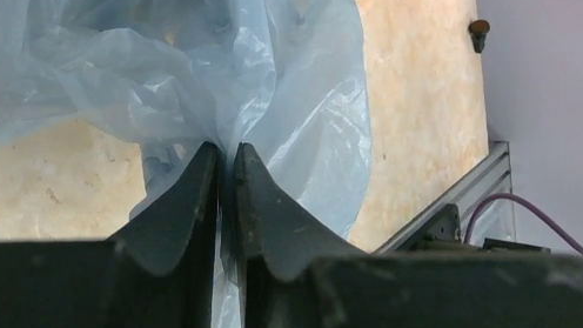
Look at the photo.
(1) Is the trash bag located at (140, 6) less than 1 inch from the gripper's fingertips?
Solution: no
